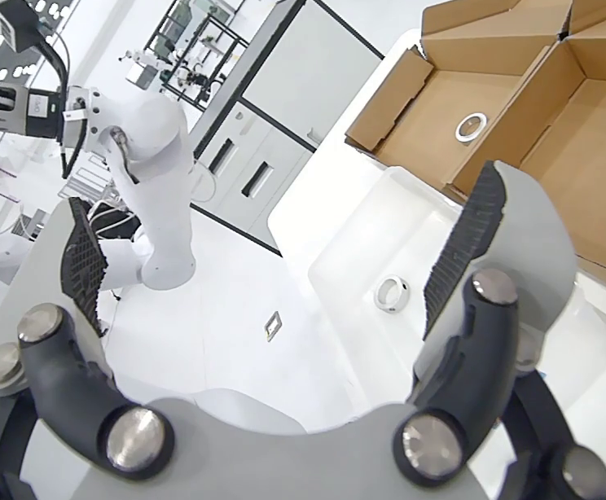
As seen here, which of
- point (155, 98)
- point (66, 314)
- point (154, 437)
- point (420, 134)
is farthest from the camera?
point (420, 134)

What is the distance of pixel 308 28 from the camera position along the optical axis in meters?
1.056

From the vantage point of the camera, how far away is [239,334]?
2.526 meters

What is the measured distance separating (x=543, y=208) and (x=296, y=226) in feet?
2.731

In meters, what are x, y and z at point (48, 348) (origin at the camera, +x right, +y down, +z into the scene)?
(-0.049, 0.019, 0.076)

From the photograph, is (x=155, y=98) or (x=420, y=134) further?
(x=420, y=134)

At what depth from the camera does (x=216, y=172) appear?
1.137 meters

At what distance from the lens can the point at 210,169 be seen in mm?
1122

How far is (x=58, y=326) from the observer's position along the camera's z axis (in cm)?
7.9

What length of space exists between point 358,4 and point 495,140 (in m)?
3.861

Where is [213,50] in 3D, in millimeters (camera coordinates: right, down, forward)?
(-1206, -2540, 4660)

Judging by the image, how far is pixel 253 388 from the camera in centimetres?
213.0

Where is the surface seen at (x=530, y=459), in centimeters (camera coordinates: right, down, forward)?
(4.2, 3.9, 7.9)

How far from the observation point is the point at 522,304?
0.270 feet

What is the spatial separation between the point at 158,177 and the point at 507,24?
0.563 m

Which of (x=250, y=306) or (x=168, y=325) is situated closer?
(x=250, y=306)

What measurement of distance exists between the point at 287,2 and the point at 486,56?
0.758 metres

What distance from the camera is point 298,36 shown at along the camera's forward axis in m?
1.057

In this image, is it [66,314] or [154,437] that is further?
[66,314]

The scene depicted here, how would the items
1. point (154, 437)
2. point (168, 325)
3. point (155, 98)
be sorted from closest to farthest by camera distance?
point (154, 437), point (155, 98), point (168, 325)

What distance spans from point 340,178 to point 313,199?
0.094m

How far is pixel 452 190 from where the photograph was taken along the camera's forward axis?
468mm

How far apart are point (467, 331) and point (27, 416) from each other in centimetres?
8.8
